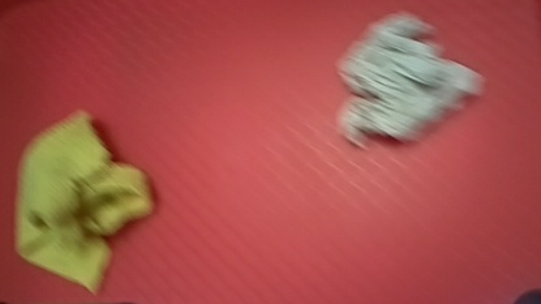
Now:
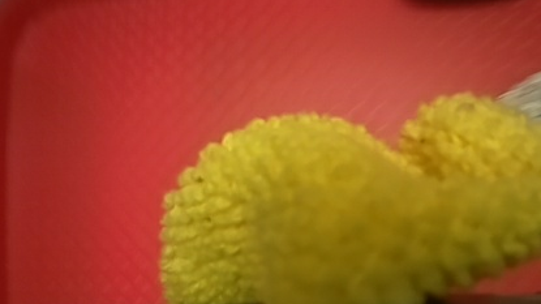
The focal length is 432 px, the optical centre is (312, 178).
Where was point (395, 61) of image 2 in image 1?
[269, 31]
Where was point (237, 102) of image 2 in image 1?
[146, 72]
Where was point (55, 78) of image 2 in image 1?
[12, 64]
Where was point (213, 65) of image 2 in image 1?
[128, 44]
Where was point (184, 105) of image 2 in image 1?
[106, 77]
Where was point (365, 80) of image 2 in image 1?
[246, 47]
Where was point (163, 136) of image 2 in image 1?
[90, 103]
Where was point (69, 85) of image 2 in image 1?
[22, 68]
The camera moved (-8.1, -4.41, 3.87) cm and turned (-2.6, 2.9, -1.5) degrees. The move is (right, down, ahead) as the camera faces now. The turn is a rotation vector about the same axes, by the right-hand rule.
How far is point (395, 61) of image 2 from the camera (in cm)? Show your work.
Same point in image 1: (269, 31)
Lens distortion: small
With the camera's turn undone = (269, 31) rotated by (2.6, -2.9, 1.5) degrees = (250, 6)
Shift in x = 250 - 395 = -145 px
Pixels from centre = 250 - 312 = -62 px
Depth = (focal length * move right - pixels from centre * move ahead) / shift = (432 * (-8.1) - (-62) * 3.87) / (-145) = (-3499.2 - (-239.94)) / (-145) = -3259.26 / (-145) = 22.5 cm
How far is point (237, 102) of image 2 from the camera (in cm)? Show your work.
Same point in image 1: (146, 72)
Lens distortion: small
With the camera's turn undone = (146, 72) rotated by (2.6, -2.9, 1.5) degrees = (121, 44)
Shift in x = 121 - 237 = -116 px
Pixels from centre = 121 - 312 = -191 px
Depth = (focal length * move right - pixels from centre * move ahead) / shift = (432 * (-8.1) - (-191) * 3.87) / (-116) = (-3499.2 - (-739.17)) / (-116) = -2760.03 / (-116) = 23.8 cm
